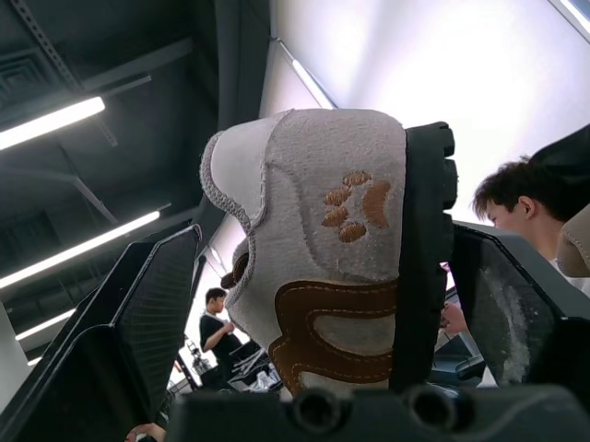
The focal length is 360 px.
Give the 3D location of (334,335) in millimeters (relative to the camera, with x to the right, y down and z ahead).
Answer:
(11, 30, 95)

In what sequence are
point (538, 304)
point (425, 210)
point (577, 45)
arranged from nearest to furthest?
point (538, 304), point (425, 210), point (577, 45)

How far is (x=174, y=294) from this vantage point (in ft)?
0.276

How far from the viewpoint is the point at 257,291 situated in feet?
0.322

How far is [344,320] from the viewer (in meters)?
0.093

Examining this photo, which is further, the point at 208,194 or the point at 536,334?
the point at 208,194

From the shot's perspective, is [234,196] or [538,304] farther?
[234,196]

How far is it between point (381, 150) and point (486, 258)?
3.5cm

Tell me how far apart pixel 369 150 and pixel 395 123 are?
12 millimetres

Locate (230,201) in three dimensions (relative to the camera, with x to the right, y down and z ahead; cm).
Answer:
(-1.8, -0.6, 10.2)

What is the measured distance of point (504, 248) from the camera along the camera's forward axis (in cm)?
7.4

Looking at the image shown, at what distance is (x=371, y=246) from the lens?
0.292 ft

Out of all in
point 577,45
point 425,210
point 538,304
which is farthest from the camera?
point 577,45

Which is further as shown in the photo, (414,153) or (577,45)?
(577,45)

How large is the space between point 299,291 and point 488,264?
45 millimetres

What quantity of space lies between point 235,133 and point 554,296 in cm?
8.7

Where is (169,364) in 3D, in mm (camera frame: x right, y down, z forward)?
(-27, 31, 77)

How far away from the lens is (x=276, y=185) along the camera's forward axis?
9.4cm

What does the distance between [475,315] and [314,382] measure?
4.7 centimetres

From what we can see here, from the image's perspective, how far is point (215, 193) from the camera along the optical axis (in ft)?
0.345

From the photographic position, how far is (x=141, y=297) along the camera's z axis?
7.0 centimetres

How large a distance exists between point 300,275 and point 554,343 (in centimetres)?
5.4

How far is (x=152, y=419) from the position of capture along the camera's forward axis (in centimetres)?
7.0
